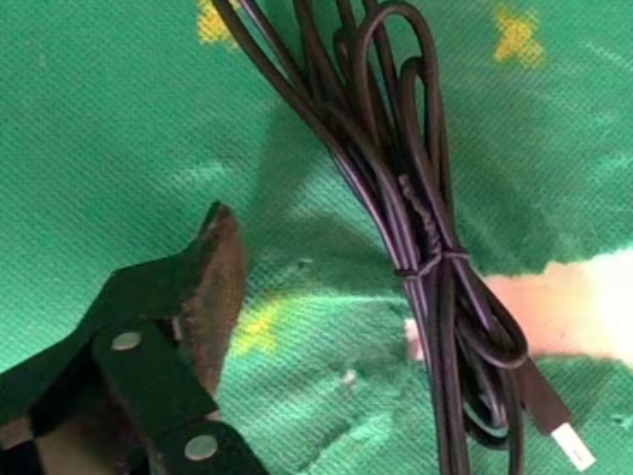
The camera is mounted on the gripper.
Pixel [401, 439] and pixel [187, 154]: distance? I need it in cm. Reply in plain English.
It comes to 8.2 centimetres.

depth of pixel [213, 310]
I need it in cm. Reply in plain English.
About 13.1 centimetres.

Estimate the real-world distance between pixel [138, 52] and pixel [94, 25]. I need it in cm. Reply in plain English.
Best guess: 1.1 centimetres.

